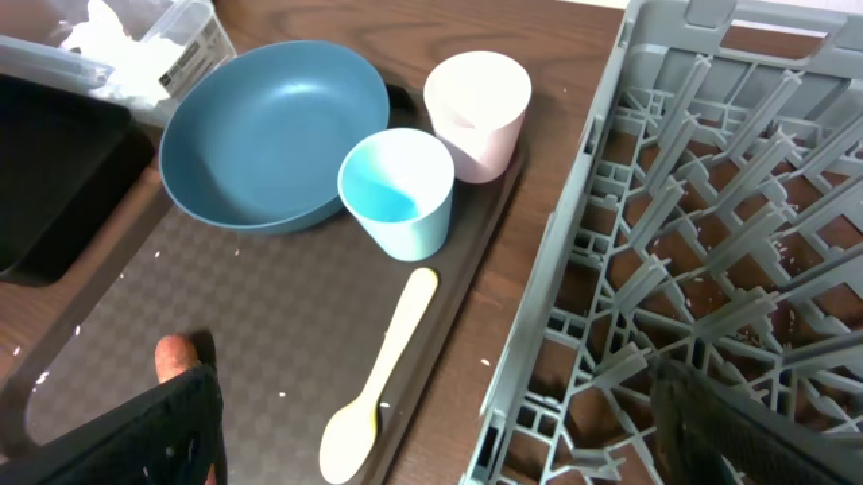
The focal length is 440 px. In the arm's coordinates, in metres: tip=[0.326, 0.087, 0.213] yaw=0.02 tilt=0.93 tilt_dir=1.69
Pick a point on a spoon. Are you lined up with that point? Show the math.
Spoon: pixel (352, 426)
Where the gripper would land, going straight down: (469, 450)
Gap right in the image ≈ -0.079 m
Gap up in the image ≈ 0.015 m
Image right, in the arm's axes = (cos(yaw), sin(yaw)) = (cos(0.02), sin(0.02)) = (1.000, 0.020)
Image up, in the arm's axes = (-sin(yaw), cos(yaw)) = (-0.020, 1.000)
Move = gap right × image right + gap up × image up = -0.079 × (1.000, 0.020) + 0.015 × (-0.020, 1.000) = (-0.079, 0.013) m
Target = tip + move = (0.326, 0.087) + (-0.079, 0.013) = (0.247, 0.100) m
Distance to move = √((-0.079)² + 0.013²) = 0.080 m
Lined up (within 0.02 m)? 0.080 ≥ 0.02, so no
